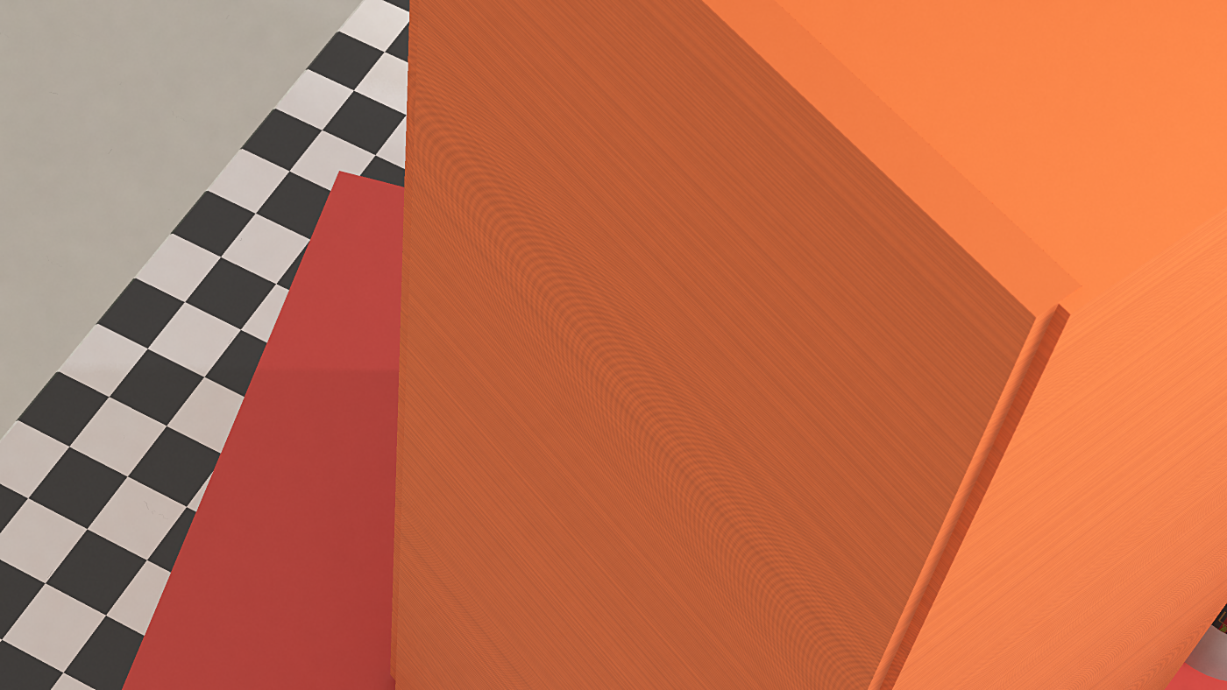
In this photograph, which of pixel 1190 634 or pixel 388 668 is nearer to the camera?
pixel 1190 634

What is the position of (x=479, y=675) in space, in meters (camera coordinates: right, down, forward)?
(-0.054, 0.132, 0.861)

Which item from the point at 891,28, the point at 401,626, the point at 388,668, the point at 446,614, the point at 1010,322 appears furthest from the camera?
the point at 388,668

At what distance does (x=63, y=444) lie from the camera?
3.441 ft

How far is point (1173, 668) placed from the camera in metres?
0.967

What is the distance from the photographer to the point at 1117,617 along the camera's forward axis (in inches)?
30.04

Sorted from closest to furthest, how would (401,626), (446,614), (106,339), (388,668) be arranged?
(446,614) → (401,626) → (388,668) → (106,339)

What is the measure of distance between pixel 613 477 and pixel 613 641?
0.298ft

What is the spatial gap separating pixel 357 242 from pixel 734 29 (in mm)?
673

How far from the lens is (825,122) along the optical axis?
47.0 centimetres

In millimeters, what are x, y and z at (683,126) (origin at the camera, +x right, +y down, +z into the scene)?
(17, -53, 520)

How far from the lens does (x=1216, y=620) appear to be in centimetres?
100.4

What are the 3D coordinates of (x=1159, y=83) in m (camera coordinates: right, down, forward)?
(0.123, -0.059, 0.486)

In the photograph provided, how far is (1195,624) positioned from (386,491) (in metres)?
0.387

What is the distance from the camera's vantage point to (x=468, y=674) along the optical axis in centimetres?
87.2

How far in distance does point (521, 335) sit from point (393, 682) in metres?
0.378

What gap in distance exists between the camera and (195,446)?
1056 millimetres

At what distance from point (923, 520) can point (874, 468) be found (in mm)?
18

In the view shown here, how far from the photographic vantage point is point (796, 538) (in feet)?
1.904

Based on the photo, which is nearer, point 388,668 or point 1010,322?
point 1010,322

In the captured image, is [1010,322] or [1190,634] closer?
[1010,322]

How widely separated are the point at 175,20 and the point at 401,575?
4.557ft

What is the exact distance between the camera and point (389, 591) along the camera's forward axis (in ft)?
3.349
